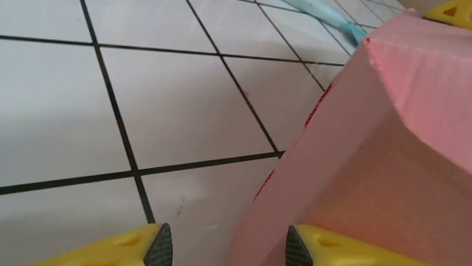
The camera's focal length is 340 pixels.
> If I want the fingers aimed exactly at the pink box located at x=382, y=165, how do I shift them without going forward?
right: 33 millimetres; up: 30 millimetres
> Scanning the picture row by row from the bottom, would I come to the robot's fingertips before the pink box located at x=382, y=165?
yes
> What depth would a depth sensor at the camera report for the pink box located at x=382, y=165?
74 millimetres
